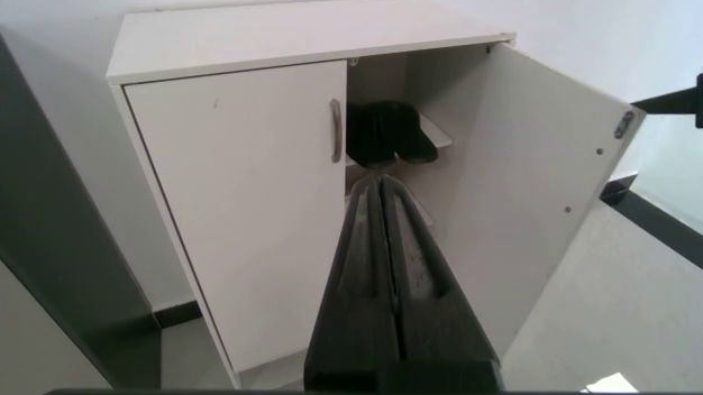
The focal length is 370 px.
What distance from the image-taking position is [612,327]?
2.882 ft

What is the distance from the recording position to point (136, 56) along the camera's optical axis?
0.359 meters

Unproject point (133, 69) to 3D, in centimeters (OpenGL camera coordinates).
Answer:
(-19.9, 11.7, -33.2)

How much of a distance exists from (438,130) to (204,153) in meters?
0.368

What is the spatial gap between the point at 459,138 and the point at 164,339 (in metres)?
0.755

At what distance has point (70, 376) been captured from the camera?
51.3 cm

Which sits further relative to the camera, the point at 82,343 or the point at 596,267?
the point at 596,267

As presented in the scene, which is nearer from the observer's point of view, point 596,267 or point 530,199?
point 530,199

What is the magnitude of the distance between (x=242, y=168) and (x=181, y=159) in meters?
0.064

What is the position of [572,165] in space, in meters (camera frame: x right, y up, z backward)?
(0.245, 0.035, -0.407)

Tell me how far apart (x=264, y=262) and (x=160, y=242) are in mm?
310

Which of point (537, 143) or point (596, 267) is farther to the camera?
point (596, 267)

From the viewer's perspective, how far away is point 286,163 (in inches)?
17.13

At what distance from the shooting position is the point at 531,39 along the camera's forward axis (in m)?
0.752

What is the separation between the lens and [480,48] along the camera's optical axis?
1.578 feet

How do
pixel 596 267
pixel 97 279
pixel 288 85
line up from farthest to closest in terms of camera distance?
pixel 596 267 → pixel 97 279 → pixel 288 85

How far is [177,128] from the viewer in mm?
368

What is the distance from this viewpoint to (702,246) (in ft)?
3.696

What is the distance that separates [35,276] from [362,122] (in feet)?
1.536

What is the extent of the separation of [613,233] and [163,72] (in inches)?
49.23

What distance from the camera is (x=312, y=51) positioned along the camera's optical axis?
37.7 centimetres

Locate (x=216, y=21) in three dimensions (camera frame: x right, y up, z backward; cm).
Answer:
(-17.0, 22.1, -46.0)

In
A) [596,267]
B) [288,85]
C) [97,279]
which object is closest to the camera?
[288,85]
